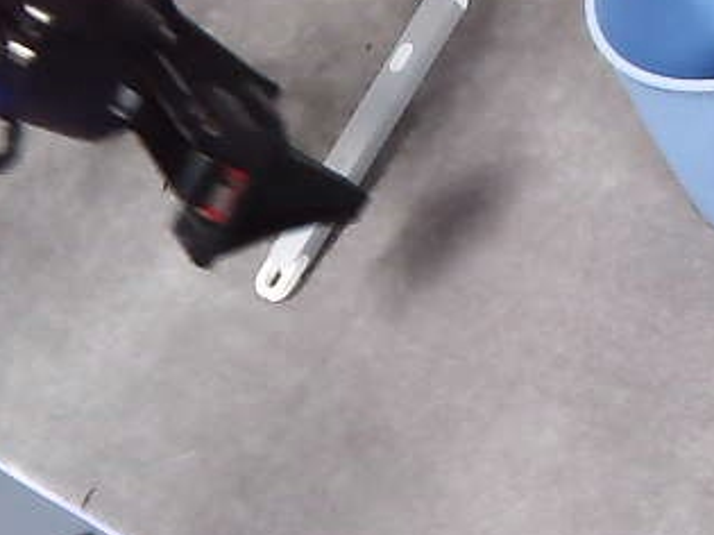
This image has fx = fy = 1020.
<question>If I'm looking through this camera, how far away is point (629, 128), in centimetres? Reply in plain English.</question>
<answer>Point (629, 128) appears at a camera distance of 41.8cm.</answer>
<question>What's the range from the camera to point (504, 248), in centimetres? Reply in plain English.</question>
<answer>The camera is separated from point (504, 248) by 41.8cm.</answer>
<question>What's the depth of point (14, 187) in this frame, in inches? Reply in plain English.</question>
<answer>The distance from the camera to point (14, 187) is 22.8in.</answer>
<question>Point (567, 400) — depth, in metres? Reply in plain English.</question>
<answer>Relative to the camera, point (567, 400) sits at a depth of 0.374m.</answer>
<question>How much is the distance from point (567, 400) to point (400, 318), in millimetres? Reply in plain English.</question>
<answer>The distance from point (567, 400) to point (400, 318) is 85mm.</answer>
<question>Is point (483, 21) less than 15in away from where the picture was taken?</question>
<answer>no</answer>
